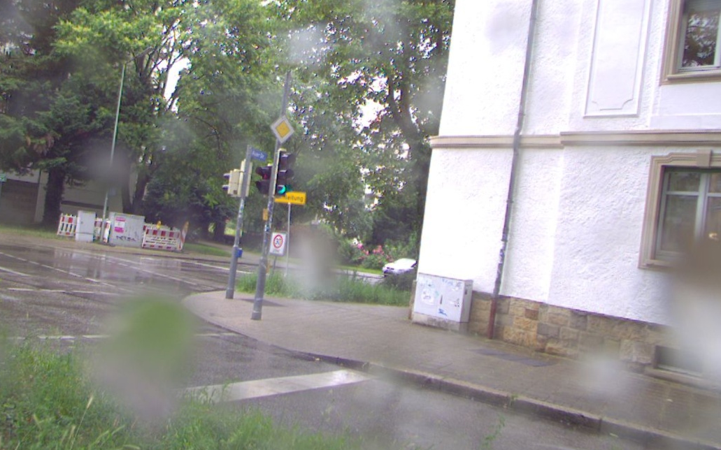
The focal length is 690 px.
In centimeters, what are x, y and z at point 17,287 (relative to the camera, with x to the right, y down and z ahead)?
(-629, 111, 1194)

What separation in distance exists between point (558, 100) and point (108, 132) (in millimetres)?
24203

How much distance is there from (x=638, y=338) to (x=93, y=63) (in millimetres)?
27117

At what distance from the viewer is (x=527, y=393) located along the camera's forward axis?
9.03 m

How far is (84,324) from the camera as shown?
30.3 feet

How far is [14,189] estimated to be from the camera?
45.1 m

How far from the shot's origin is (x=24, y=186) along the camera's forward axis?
45.5 meters

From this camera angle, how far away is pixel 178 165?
3413 centimetres

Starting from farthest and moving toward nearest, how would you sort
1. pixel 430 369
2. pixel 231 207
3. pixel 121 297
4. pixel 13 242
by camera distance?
pixel 231 207, pixel 13 242, pixel 121 297, pixel 430 369

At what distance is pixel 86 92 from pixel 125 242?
9.50m

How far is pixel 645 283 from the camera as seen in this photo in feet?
39.9

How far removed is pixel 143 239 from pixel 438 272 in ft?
77.3

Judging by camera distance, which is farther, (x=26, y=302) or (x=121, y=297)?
(x=121, y=297)

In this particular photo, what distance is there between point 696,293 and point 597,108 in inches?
135

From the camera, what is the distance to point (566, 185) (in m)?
13.1

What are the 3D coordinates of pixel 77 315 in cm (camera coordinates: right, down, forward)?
(-427, 132, 998)

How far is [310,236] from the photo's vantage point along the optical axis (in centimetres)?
5474

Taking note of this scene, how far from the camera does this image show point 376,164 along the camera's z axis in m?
22.2

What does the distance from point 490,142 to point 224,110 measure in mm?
26607

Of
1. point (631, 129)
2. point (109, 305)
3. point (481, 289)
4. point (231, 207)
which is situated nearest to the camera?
point (109, 305)

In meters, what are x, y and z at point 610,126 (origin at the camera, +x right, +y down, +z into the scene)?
(4.29, -1.66, 12.74)

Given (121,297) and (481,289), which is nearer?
(121,297)
